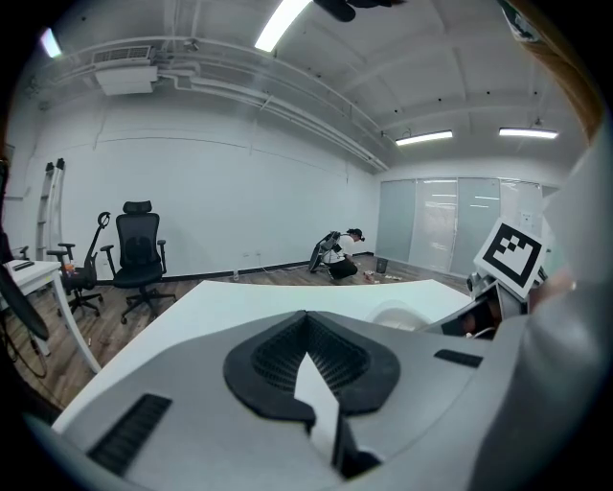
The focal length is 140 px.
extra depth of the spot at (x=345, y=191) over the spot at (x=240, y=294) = 10 ft
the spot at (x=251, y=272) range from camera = 8 ft
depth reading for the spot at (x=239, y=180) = 7 ft
